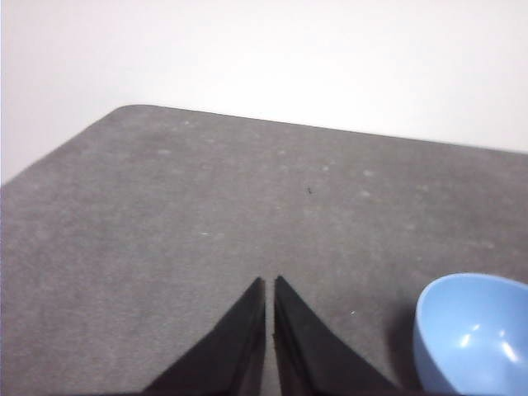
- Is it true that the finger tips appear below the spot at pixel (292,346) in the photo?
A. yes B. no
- B
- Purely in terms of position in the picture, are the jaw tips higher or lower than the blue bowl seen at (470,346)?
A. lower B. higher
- B
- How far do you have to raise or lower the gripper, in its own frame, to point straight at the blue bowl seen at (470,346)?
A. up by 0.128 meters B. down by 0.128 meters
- B
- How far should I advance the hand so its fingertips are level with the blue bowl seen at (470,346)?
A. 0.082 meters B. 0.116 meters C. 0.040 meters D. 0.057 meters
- B
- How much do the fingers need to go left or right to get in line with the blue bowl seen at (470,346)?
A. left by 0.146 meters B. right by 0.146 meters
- B
